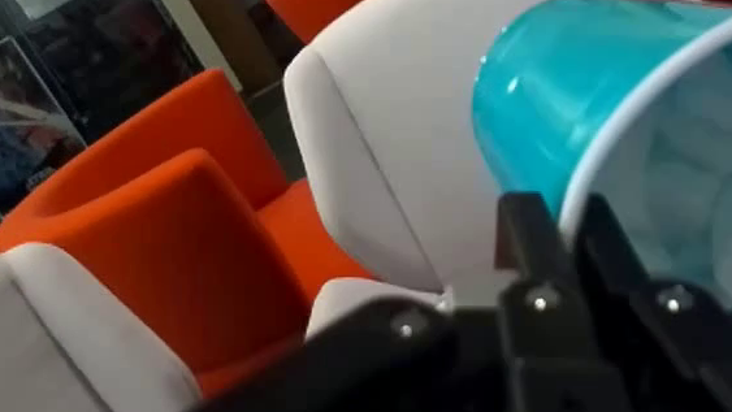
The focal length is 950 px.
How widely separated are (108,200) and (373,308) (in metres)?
1.321

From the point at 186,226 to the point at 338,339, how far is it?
1275 millimetres

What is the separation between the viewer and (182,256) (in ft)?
4.600

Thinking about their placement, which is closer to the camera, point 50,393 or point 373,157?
point 50,393

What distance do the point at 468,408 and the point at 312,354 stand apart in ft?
0.076

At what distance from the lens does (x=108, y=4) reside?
454.1 cm

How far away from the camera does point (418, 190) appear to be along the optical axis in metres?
1.181

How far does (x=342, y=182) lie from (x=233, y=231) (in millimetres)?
258

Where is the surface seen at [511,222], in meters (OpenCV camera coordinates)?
(0.024, 0.003, 0.156)

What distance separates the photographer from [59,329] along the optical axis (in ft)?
3.381

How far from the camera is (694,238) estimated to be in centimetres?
19.5

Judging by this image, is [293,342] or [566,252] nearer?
[566,252]

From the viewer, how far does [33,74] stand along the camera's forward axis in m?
4.472

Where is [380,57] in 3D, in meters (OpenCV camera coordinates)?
(0.018, -0.186, 1.183)

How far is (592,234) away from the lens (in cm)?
15.0

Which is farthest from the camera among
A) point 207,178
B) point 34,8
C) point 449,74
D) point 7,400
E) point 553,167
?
point 34,8

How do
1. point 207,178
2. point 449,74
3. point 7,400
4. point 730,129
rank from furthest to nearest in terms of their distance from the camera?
point 207,178 > point 449,74 > point 7,400 > point 730,129

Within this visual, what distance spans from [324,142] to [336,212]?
89 millimetres

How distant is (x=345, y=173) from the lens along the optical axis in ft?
3.846

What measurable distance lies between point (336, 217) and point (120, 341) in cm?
29.4

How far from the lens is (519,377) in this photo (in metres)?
0.104

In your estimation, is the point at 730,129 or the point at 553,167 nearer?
the point at 553,167

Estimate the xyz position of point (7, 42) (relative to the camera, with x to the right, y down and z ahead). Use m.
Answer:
(-1.672, -0.767, 4.434)
